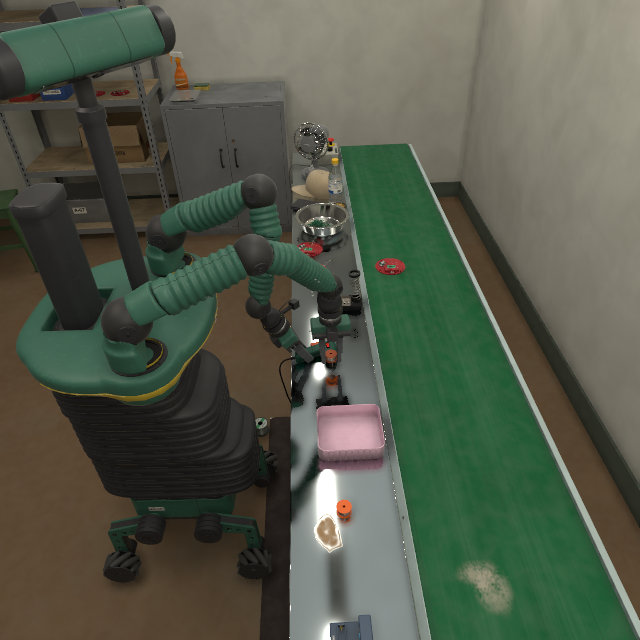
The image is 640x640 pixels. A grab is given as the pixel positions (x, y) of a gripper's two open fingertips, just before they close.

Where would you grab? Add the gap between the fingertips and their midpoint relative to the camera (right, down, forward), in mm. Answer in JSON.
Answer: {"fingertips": [[332, 510], [355, 511]], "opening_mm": 54, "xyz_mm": [56, 447, 1241]}

